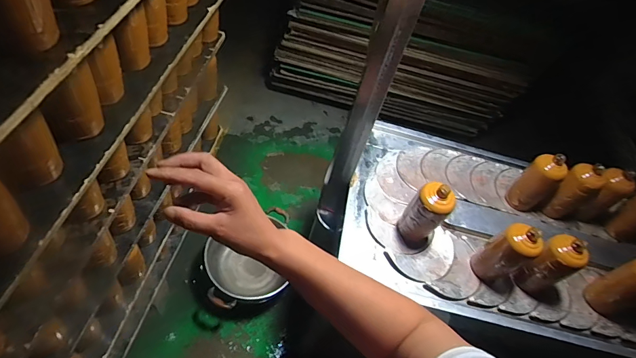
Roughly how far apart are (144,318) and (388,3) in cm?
119.8

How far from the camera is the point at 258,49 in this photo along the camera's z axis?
1.953 m

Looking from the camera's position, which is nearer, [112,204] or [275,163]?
[112,204]

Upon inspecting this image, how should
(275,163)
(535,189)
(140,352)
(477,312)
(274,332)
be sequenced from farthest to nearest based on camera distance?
1. (275,163)
2. (274,332)
3. (140,352)
4. (535,189)
5. (477,312)

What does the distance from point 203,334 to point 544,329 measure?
1043 millimetres

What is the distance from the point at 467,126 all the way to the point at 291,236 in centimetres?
191.1

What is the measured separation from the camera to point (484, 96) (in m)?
1.877

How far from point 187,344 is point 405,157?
0.960m

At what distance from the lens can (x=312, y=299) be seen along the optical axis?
0.435 meters

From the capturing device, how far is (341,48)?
5.817 ft

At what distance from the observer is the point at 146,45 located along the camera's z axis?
0.754 m

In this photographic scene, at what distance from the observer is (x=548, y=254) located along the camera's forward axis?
830mm

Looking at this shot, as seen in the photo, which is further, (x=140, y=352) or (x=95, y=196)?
(x=140, y=352)

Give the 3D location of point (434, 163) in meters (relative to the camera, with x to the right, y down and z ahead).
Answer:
(0.341, -0.046, 1.109)

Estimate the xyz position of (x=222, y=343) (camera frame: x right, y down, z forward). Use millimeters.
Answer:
(-336, 575, 1329)

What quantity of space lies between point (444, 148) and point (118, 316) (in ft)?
3.443

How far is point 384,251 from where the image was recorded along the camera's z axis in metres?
0.908

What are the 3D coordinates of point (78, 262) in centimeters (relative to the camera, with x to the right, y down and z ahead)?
(-47.0, 16.4, 74.5)

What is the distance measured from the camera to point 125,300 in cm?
107.6

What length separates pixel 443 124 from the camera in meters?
2.128

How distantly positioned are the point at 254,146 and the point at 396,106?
0.792 m

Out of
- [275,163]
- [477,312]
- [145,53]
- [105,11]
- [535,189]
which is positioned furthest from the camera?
[275,163]

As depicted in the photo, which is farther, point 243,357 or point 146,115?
point 243,357
